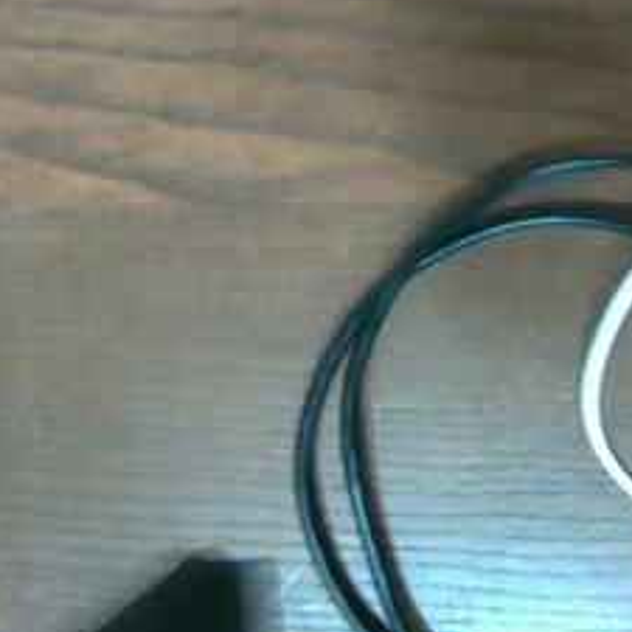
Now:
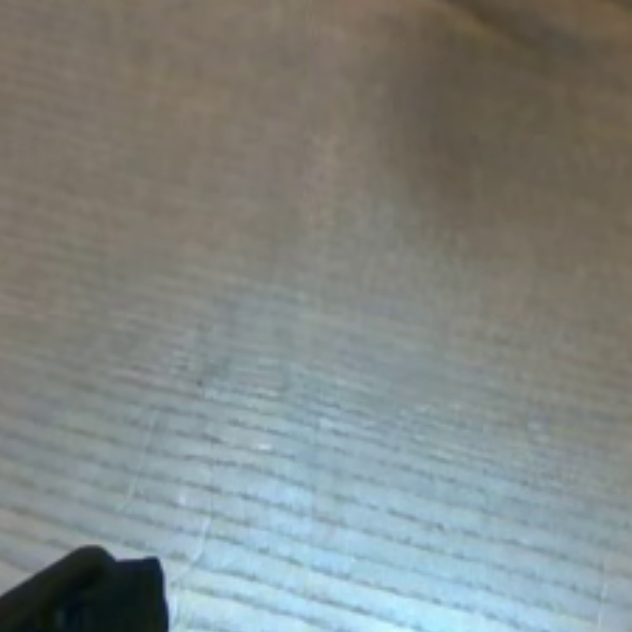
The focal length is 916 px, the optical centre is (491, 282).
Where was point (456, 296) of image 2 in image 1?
[186, 485]
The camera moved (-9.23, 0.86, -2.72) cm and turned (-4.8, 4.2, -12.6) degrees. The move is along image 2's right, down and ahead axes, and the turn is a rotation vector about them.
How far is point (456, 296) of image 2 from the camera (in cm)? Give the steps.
Same point in image 1: (186, 485)
Lens distortion: small
With the camera's turn undone = (186, 485) rotated by (4.8, -4.2, 12.6) degrees = (84, 331)
Disparity in x = 84 − 456 = -372 px
Pixels from centre = 84 − 491 = -407 px
Depth = (focal length × move right − pixels from centre × move ahead) / disparity = (916 × (-9.23) − (-407) × (-2.72)) / (-372) = (-8454.68 − 1107.04) / (-372) = -9561.72 / (-372) = 25.7 cm
